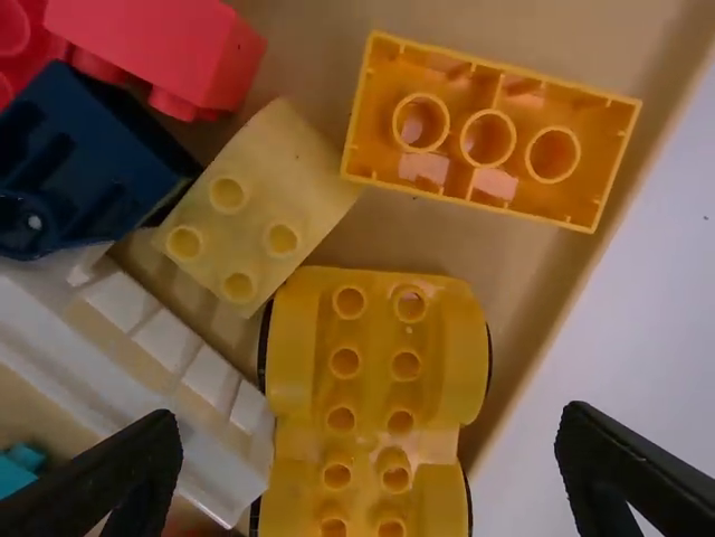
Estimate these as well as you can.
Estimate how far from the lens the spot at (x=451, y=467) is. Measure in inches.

The spot at (x=451, y=467) sits about 4.9 inches away.

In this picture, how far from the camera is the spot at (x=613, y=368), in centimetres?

I'd estimate 14.8 centimetres.

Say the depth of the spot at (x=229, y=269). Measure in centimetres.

It's 10.9 centimetres away.

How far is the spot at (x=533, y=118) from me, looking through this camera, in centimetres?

Its depth is about 10.6 centimetres.

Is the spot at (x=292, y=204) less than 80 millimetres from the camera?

no

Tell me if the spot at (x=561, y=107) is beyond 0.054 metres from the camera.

yes

